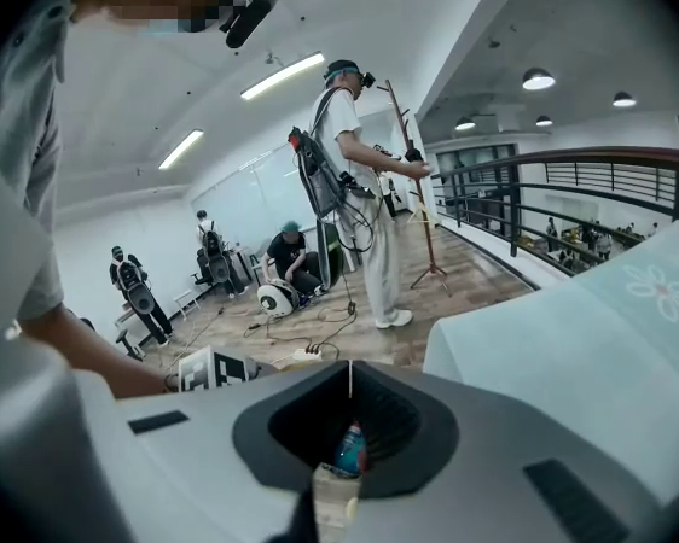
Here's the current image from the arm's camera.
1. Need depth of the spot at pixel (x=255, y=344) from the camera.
The camera is 160.9 cm from the spot at pixel (x=255, y=344).
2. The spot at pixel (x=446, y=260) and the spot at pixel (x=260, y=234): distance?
Close to 346.5 cm.
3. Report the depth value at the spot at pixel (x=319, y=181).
About 78.0 cm.
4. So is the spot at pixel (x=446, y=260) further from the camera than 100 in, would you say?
Nope.
